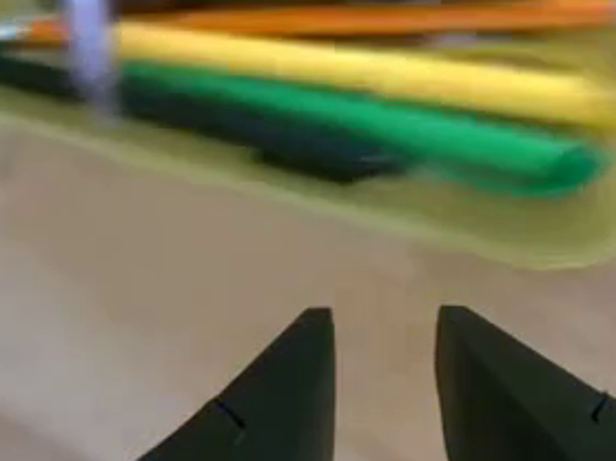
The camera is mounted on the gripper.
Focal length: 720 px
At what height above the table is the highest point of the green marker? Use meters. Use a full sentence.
Measured up from the table, the highest point of the green marker is at 0.020 m.
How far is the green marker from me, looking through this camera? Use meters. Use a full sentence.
Measured from the camera, the green marker is 0.169 m away.
